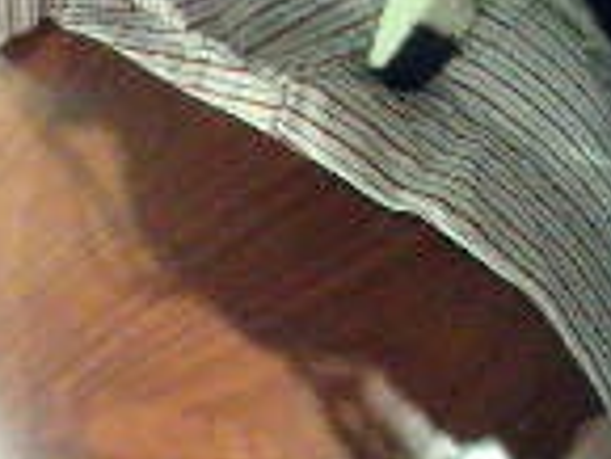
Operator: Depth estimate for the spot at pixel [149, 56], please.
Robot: roughly 8.1 cm
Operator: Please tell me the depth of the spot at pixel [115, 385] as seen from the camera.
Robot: roughly 7.9 cm
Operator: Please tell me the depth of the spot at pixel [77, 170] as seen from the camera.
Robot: roughly 8.4 cm
